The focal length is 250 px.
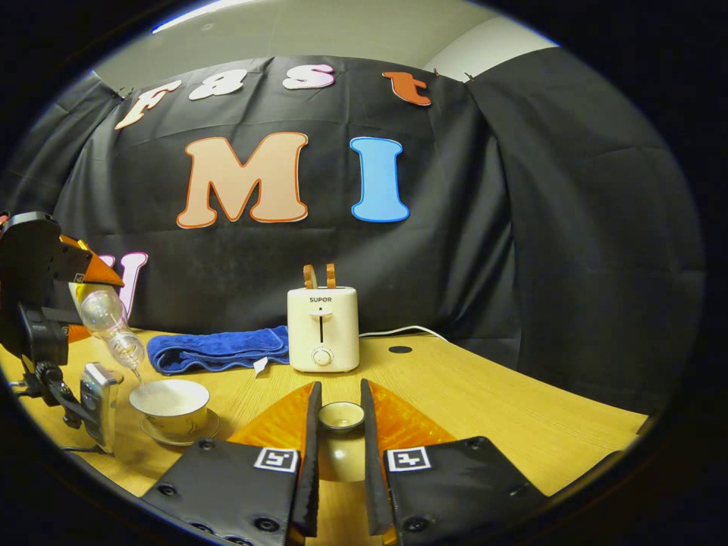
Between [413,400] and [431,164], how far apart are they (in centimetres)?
73.2

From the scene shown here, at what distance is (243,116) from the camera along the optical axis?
1.897 ft

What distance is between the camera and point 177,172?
54.4 centimetres

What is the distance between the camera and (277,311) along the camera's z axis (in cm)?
66.7

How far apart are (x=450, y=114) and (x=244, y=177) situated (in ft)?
2.543

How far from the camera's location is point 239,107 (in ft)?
1.881

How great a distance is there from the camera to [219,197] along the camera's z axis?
57.4 cm

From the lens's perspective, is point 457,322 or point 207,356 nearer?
point 207,356

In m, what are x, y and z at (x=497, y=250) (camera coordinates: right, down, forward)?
(0.405, -0.077, 0.655)

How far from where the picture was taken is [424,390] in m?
0.326

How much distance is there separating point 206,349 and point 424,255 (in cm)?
61.9

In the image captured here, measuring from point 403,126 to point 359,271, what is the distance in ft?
1.908

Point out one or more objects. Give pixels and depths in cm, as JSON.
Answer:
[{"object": "lid", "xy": [341, 416], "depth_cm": 11.1}, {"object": "blue towel", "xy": [215, 349], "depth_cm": 42.0}, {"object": "toaster", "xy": [321, 327], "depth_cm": 40.5}]

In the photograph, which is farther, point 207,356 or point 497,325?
point 497,325

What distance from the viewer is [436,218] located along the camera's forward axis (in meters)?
0.681

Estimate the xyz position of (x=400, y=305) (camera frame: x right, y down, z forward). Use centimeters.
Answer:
(10.6, 10.8, 69.4)

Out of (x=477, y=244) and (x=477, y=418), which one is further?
(x=477, y=244)

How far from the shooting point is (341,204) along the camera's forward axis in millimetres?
660
